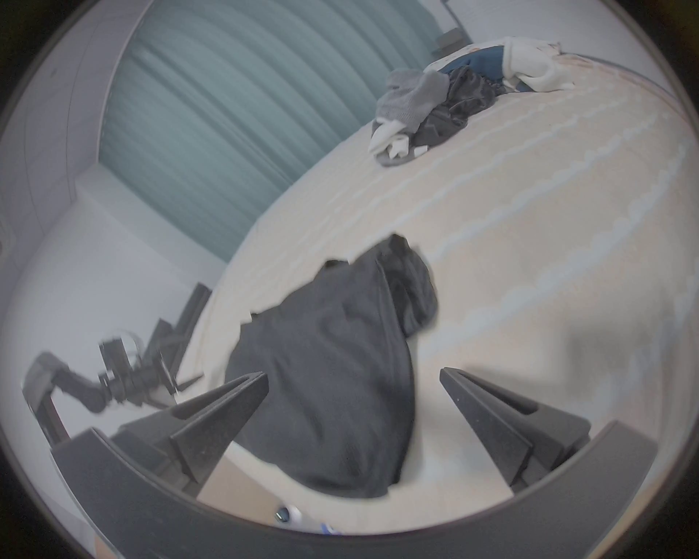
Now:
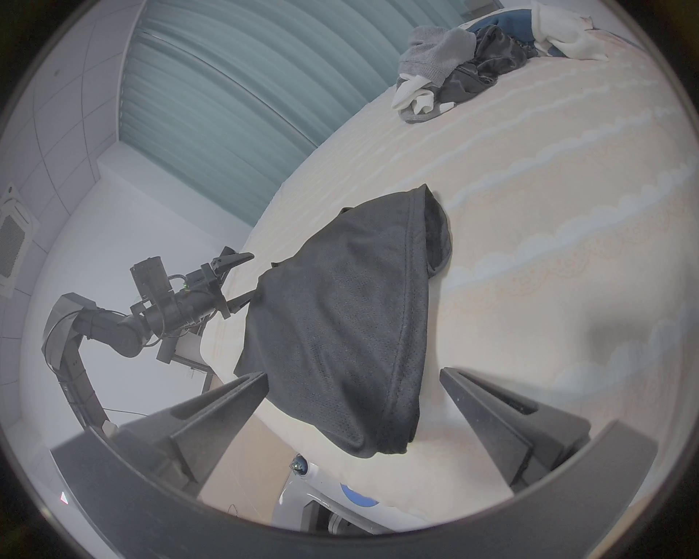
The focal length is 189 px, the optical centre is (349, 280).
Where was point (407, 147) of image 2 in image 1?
[384, 193]
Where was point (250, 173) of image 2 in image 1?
[225, 208]
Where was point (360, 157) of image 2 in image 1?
[336, 200]
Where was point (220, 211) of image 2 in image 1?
[194, 245]
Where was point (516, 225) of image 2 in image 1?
[497, 277]
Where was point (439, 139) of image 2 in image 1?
[416, 186]
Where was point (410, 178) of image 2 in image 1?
[389, 226]
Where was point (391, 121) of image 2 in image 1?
[366, 163]
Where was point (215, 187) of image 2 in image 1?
[189, 221]
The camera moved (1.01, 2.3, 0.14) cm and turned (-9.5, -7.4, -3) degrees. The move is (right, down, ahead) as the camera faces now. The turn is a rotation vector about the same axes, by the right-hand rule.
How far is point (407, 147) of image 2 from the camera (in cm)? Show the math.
Same point in image 1: (384, 193)
Lens distortion: too large to triangulate
Depth by eye: about 24.6 cm
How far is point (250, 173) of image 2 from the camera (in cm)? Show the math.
Same point in image 1: (225, 208)
Lens distortion: too large to triangulate
Depth by eye: about 173.6 cm
